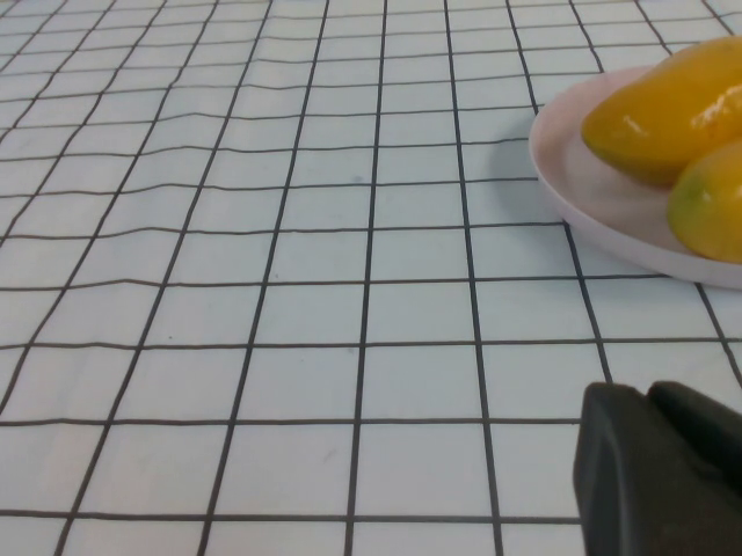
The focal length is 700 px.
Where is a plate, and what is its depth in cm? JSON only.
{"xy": [609, 207], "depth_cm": 34.6}
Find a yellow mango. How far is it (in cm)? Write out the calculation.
Position in the image: (704, 207)
Endpoints: (704, 156), (704, 256)
Apparent size = 256 - 156 = 100 px
Real size ≈ 3.9 cm
Depth = focal length * real size / apparent size = 700 * 3.9 / 100 = 27.3 cm
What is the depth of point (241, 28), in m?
0.556
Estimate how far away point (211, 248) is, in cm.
35.3
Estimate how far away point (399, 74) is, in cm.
47.6
